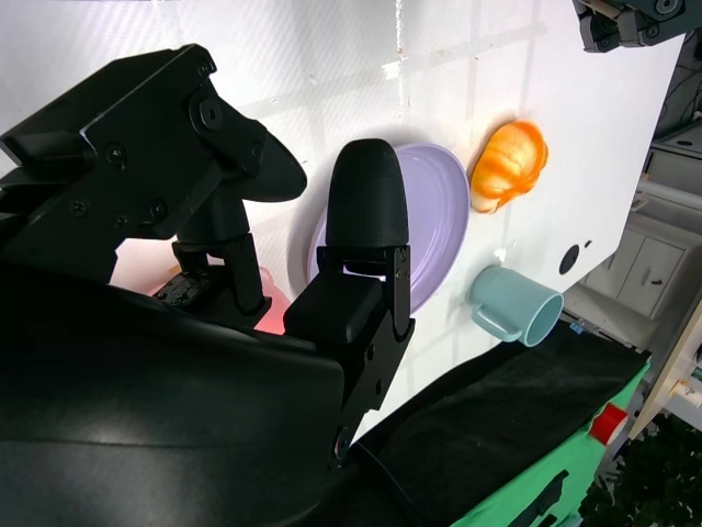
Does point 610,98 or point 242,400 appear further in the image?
point 610,98

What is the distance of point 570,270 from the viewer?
0.790 m

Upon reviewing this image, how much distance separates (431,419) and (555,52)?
693 millimetres

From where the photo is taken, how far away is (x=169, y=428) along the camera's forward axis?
0.062m

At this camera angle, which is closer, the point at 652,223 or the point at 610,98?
the point at 610,98

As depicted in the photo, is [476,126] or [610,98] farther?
[610,98]

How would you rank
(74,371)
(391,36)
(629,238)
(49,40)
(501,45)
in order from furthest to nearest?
(629,238) → (501,45) → (391,36) → (49,40) → (74,371)

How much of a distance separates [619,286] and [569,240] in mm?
1663

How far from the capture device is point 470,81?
41.6 centimetres

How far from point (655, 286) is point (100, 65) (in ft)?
7.596

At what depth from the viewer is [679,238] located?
1916mm

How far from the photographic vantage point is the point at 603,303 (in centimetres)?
214.2

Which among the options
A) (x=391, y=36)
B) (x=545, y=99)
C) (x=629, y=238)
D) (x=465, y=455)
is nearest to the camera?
(x=391, y=36)

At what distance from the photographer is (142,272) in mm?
297

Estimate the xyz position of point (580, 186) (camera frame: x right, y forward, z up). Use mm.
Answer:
(350, 664, 124)

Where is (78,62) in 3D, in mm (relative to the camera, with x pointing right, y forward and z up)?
(-146, 227, 109)

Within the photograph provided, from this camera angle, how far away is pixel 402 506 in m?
0.788

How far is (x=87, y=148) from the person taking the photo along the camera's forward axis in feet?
0.229

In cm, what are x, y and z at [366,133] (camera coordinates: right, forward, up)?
(1.1, 36.7, 11.3)

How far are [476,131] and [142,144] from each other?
16.85 inches

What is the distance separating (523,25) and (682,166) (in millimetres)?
2374

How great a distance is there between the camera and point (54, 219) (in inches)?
2.58

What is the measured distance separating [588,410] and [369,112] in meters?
0.883
